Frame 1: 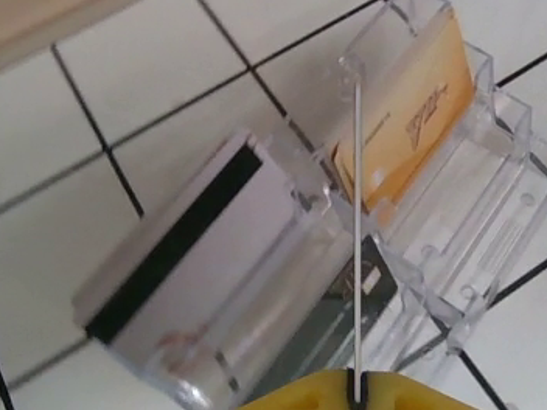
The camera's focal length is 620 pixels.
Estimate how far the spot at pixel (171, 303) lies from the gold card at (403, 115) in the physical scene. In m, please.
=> approx. 0.120 metres
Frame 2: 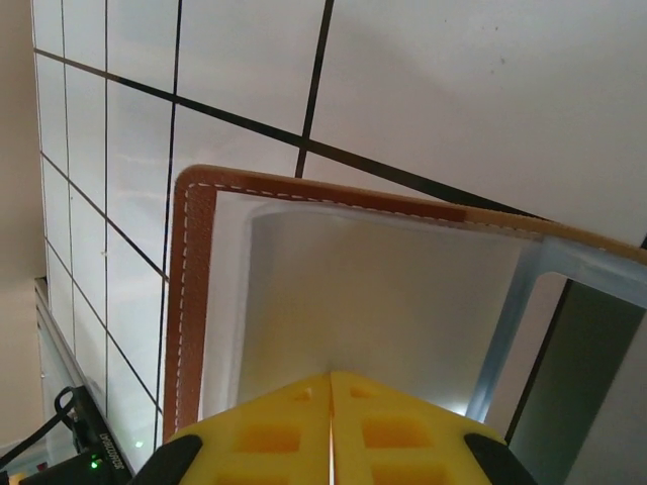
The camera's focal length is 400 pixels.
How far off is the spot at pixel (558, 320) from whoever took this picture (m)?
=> approx. 0.084 metres
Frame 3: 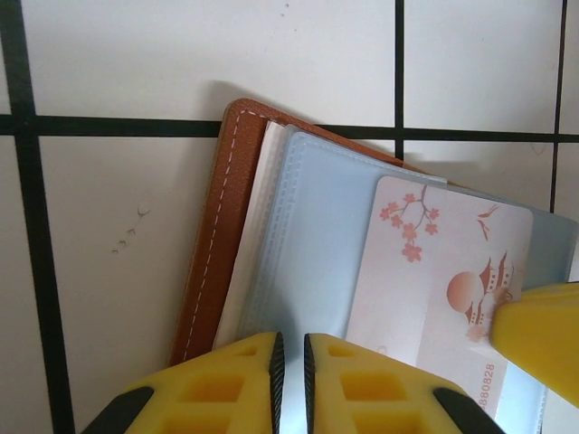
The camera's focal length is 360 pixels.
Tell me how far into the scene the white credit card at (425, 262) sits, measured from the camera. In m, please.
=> approx. 0.108 metres
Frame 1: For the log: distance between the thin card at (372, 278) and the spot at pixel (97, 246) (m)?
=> approx. 0.167 metres
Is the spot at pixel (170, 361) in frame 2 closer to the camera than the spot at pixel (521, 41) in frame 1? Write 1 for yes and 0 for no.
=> 1
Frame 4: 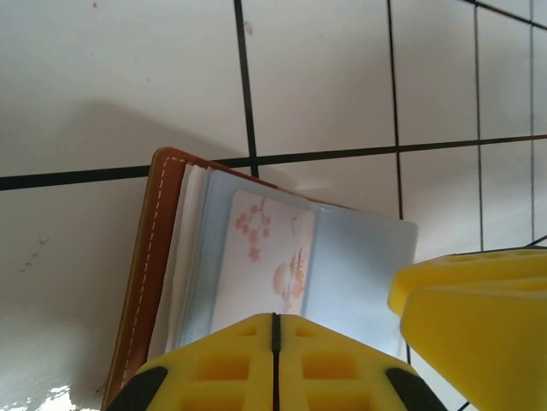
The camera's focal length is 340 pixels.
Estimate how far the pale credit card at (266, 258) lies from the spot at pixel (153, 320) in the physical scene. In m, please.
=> approx. 0.046 metres
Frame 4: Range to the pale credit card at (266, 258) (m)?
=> approx. 0.126 metres
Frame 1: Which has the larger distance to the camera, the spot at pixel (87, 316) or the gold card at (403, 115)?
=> the gold card at (403, 115)
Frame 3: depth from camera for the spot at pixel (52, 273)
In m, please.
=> approx. 0.073 metres
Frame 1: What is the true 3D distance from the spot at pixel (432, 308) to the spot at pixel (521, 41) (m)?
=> approx. 0.178 metres
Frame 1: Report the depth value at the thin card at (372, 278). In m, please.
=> approx. 0.259 metres
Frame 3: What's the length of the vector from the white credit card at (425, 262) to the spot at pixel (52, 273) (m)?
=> approx. 0.097 metres
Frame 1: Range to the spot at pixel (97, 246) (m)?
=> approx. 0.353 metres
